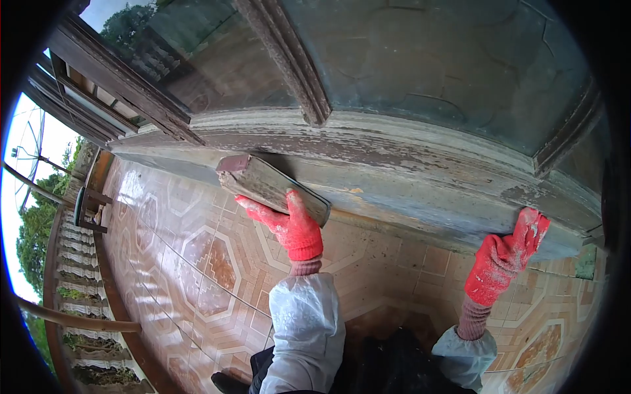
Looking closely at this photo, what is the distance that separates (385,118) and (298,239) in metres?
0.22

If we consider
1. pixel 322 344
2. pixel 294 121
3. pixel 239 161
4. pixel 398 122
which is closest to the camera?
pixel 398 122

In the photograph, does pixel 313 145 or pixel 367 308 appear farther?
pixel 367 308

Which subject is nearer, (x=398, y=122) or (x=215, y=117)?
(x=398, y=122)

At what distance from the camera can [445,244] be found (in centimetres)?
37.1

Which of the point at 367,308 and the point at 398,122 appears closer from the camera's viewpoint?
the point at 398,122

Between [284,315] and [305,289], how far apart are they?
7.6cm

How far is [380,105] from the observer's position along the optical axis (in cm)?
13.6

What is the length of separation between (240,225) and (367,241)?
0.37m

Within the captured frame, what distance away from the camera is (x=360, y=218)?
470 millimetres

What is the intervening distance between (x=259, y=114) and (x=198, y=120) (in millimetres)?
118

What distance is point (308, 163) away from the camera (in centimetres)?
28.4

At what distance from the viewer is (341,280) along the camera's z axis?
441 mm

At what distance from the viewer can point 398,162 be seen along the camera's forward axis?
0.18 m

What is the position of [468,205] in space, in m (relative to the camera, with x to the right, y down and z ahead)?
(0.195, 0.003, 0.193)

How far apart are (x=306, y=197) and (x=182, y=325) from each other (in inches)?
29.67

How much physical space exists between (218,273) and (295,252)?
0.39 metres

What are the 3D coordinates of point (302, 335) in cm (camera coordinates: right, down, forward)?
(-1.4, 23.0, 29.6)

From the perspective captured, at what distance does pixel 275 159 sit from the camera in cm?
30.6

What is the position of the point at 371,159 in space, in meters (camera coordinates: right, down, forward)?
(0.062, -0.043, 0.192)

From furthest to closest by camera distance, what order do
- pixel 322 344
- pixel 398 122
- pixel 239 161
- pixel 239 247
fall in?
pixel 239 247 → pixel 322 344 → pixel 239 161 → pixel 398 122

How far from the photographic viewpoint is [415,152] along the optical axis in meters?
0.15

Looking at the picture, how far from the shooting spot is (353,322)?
15.92 inches
